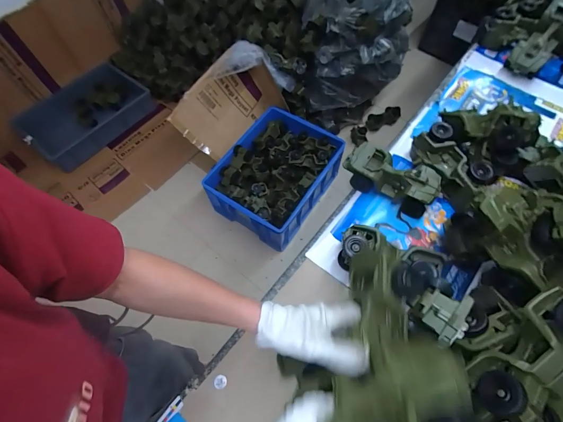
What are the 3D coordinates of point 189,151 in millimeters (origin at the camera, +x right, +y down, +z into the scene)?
(-483, -310, 1587)

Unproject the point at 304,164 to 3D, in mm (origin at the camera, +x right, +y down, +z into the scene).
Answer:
(97, -200, 1304)

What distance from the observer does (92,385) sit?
0.261 metres

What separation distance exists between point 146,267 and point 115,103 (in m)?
1.587

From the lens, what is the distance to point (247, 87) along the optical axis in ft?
4.517

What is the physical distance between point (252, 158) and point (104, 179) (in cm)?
78.6

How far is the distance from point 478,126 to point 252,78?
3.330ft

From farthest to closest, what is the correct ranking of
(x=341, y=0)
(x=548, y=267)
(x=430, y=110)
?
(x=341, y=0) > (x=430, y=110) > (x=548, y=267)

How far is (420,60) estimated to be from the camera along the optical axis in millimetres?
1830

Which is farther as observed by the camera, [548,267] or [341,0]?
[341,0]

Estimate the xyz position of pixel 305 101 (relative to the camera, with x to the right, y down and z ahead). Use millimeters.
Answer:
(116, -524, 1448)

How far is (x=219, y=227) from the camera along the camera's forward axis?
1.404 m

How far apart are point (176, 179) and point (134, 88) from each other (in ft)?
1.985

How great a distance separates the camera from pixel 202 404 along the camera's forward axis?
1.571 ft

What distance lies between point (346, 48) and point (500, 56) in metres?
0.585

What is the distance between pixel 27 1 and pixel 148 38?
1.610ft

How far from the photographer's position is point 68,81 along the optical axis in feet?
5.271

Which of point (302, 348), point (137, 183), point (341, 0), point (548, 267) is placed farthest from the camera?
point (137, 183)

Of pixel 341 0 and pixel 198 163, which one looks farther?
pixel 198 163

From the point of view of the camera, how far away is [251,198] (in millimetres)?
1172

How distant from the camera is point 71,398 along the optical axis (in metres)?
0.227

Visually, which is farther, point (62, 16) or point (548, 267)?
point (62, 16)

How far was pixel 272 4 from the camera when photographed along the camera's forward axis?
135.2cm
